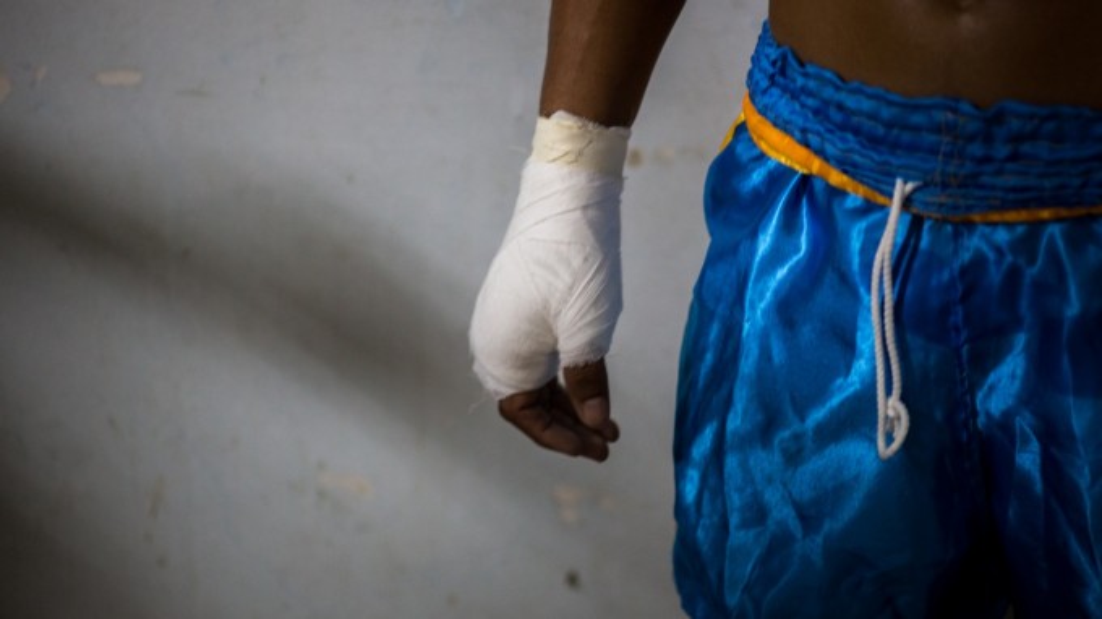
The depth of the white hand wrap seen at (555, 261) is 110.5 centimetres.
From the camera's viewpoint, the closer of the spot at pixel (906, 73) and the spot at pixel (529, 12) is the spot at pixel (906, 73).
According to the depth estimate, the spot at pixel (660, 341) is 152.8 centimetres from the camera.
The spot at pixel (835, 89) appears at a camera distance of 99.4 centimetres.
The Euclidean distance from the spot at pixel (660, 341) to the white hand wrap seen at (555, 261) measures 43.6 centimetres.
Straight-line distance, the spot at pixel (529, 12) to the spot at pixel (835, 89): 51.4 centimetres.
